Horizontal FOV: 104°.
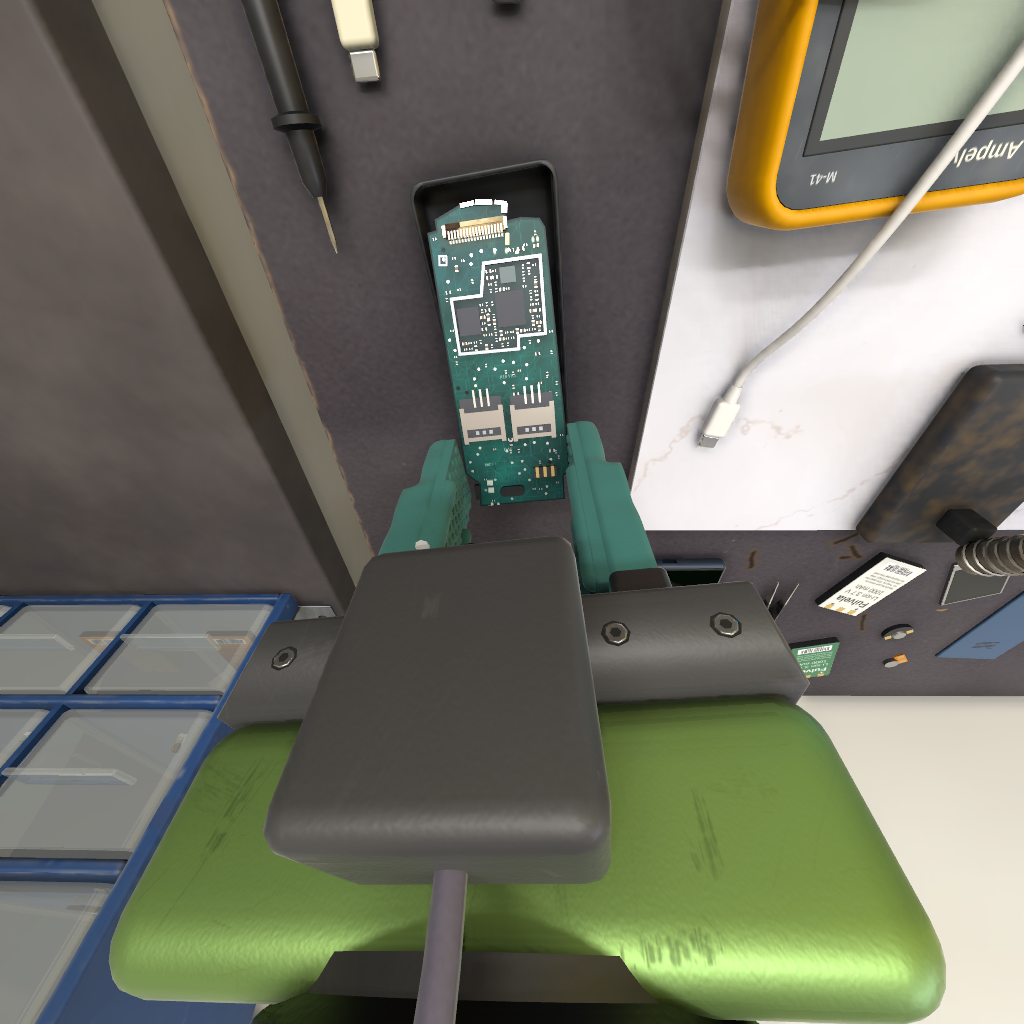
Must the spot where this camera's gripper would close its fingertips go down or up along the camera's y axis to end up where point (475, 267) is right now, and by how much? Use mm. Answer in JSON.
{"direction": "up", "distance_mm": 61}

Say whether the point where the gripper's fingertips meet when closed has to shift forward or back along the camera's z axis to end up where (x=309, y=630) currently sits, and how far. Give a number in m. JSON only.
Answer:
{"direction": "back", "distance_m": 0.079}

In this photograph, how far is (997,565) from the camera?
0.18 meters

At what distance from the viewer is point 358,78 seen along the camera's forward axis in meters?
0.12

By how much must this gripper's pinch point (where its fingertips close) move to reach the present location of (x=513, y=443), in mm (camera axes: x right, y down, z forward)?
(-1, -7, -3)

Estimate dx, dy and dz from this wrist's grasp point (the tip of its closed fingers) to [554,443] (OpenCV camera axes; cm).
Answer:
(1.5, -0.6, -0.4)

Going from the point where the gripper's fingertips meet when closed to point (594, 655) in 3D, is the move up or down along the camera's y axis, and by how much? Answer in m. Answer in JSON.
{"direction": "down", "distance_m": 0.043}

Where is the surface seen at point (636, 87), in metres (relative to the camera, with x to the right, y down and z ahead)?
(0.038, -0.130, 0.121)

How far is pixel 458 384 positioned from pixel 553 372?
35mm

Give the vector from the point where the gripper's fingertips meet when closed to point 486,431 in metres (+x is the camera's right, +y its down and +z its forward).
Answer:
(-0.011, -0.011, -0.005)

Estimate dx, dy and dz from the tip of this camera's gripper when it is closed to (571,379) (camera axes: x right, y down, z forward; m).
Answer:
(0.026, -0.040, 0.024)

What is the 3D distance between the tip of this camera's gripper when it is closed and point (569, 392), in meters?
0.05

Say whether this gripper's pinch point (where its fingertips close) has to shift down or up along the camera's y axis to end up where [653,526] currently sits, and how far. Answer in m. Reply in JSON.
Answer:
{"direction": "down", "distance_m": 0.028}

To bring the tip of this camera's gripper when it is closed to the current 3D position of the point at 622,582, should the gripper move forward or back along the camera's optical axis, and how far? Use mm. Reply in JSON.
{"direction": "back", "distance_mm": 72}

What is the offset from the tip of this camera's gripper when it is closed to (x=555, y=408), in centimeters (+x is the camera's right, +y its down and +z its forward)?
(1.5, -1.9, -0.9)

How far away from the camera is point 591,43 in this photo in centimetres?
11.6

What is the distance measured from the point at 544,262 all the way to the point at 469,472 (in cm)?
7.7

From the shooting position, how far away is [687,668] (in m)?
0.06

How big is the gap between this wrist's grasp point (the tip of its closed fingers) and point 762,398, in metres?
0.12

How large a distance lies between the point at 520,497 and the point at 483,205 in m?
0.10
